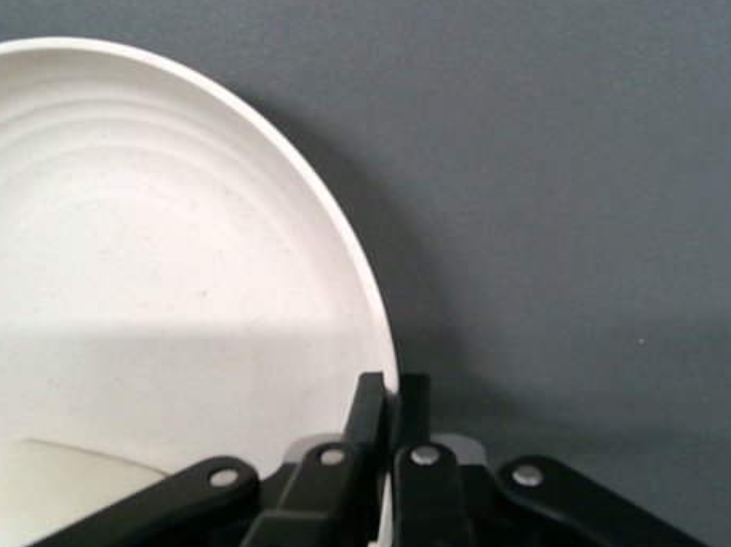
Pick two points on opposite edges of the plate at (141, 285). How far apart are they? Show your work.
Real size ≈ 12.5 cm
Opposite edges: (26, 40), (152, 467)
Size in pixels = √((152 − 26)² + (467 − 40)²) = 445 px
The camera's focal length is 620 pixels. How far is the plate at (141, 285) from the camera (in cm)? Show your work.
Distance from the camera = focal length × real size ÷ size in pixels = 620 × 12.5 ÷ 445 = 17.4 cm
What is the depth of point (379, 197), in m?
0.178
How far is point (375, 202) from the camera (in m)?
0.178
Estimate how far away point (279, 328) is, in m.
0.173
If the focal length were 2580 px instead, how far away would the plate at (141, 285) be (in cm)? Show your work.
Distance from the camera = focal length × real size ÷ size in pixels = 2580 × 12.5 ÷ 445 = 72.5 cm
